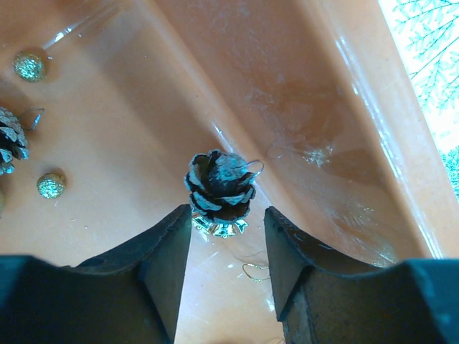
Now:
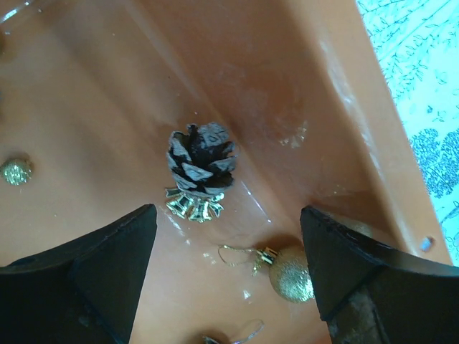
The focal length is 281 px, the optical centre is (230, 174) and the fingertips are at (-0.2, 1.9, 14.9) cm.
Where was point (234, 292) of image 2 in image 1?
[258, 308]
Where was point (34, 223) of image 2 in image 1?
[66, 235]
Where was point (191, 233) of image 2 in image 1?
[215, 248]
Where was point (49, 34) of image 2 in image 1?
[87, 57]
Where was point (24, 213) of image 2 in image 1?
[57, 225]
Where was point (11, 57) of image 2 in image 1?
[53, 79]
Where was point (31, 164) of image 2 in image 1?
[65, 179]
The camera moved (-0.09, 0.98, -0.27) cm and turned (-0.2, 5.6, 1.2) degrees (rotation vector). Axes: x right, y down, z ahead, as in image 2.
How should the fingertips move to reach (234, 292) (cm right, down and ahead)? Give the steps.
Match in image 1: (258, 308)
Lens distortion: small
Corrected for the turn = (258, 308) rotated by (0.2, -5.6, -1.2) degrees = (233, 306)
Parallax in y = 306 - 292 = 14 px
Pixels from centre = 306 - 174 = 132 px
Depth = (focal length × move down - pixels from centre × move ahead) / parallax = (281 × 0.98 - 132 × (-0.27)) / 14 = (275.38 - (-35.64)) / 14 = 311.02 / 14 = 22.2 cm
Right of the camera = (x - centre x) × depth / focal length = (234 - 230) × 22.2 / 281 = 0.3 cm
Down from the camera = (y - centre y) × depth / focal length = (292 - 174) × 22.2 / 281 = 9.3 cm
From the fingertips = (right, down, depth) - fingertips = (0.3, 9.3, 22.2) - (-0.2, 1.9, 14.9) = (0.5, 7.4, 7.3) cm
Would the fingertips close on that exact spot? no
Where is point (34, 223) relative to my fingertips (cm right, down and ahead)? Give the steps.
Match in image 1: (66, 235)
Lens distortion: small
Corrected for the turn = (66, 235) rotated by (0.2, -5.6, -1.2) degrees = (28, 242)
Parallax in y = 242 - 223 = 19 px
Pixels from centre = 242 - 174 = 68 px
Depth = (focal length × move down - pixels from centre × move ahead) / parallax = (281 × 0.98 - 68 × (-0.27)) / 19 = (275.38 - (-18.36)) / 19 = 293.74 / 19 = 15.5 cm
Right of the camera ≈ -11.0 cm
Down from the camera ≈ 2.7 cm
From the fingertips = (right, down, depth) - fingertips = (-11.0, 2.7, 15.5) - (-0.2, 1.9, 14.9) = (-10.8, 0.8, 0.6) cm
Would the fingertips close on that exact spot? no
